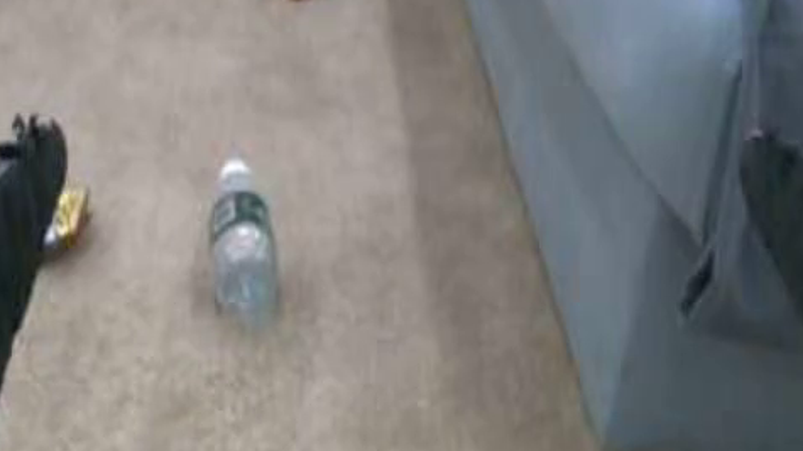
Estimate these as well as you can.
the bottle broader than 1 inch yes
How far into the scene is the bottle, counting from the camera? It's about 28.0 inches away.
